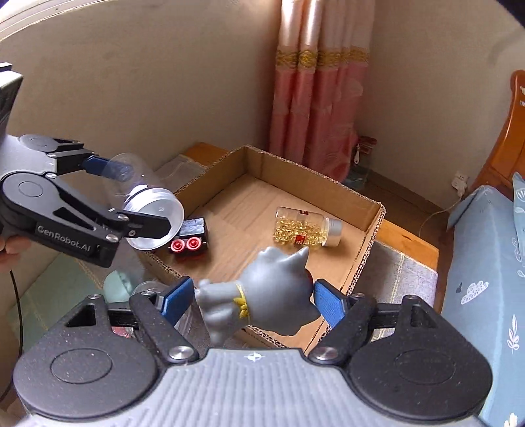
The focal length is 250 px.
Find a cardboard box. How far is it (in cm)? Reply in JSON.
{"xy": [238, 196], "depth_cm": 40.7}
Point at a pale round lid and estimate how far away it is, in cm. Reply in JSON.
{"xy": [332, 224], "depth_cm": 32.0}
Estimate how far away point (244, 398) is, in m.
0.041
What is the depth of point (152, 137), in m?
0.433
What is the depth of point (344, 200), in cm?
35.8
